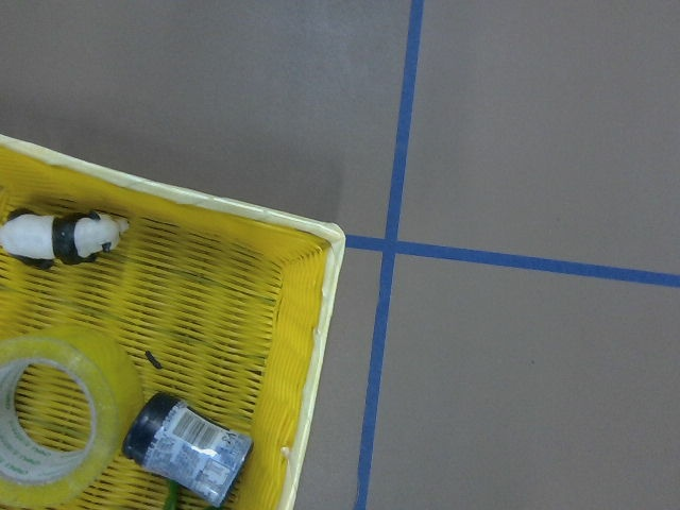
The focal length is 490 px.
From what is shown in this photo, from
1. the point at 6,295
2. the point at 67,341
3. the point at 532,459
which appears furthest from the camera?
the point at 532,459

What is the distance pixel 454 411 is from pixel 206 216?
0.241m

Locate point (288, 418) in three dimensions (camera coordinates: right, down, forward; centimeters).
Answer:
(-3.4, 10.9, 32.4)

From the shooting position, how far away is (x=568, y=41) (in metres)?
0.401

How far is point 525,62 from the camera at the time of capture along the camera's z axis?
1.308 feet

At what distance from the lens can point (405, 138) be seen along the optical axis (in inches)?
15.43

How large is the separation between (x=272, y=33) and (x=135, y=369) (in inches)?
11.02

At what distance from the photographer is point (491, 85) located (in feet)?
1.302

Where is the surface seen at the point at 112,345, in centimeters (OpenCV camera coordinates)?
(-16.6, 6.8, 35.7)

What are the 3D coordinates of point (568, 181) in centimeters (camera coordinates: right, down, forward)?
(18.6, -5.9, 39.8)

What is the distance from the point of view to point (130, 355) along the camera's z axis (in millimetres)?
367

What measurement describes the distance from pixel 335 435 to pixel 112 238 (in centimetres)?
22.0

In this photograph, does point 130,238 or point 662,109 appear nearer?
point 130,238

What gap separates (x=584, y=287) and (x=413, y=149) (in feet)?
0.583

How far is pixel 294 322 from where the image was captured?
13.30 inches

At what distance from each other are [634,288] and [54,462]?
1.510 ft

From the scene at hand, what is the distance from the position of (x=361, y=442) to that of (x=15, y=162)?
0.316 m

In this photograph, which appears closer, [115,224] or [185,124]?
[115,224]

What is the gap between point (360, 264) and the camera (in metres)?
0.386

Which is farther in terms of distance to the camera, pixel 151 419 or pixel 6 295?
pixel 6 295

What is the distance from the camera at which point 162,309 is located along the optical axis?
369 mm

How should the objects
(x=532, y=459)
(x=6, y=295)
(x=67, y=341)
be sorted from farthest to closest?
(x=532, y=459) → (x=6, y=295) → (x=67, y=341)

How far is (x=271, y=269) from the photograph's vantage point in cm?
36.8
